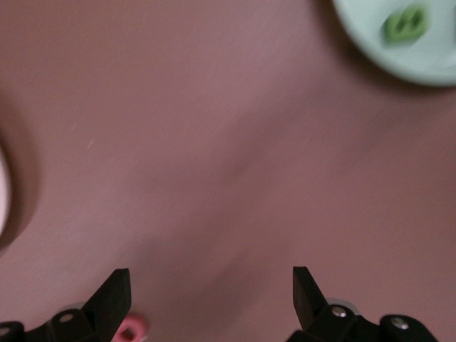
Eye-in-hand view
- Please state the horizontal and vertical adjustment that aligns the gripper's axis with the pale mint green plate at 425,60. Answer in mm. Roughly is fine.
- right: 174 mm and up: 144 mm
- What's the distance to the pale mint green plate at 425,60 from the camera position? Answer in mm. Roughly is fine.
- 227 mm
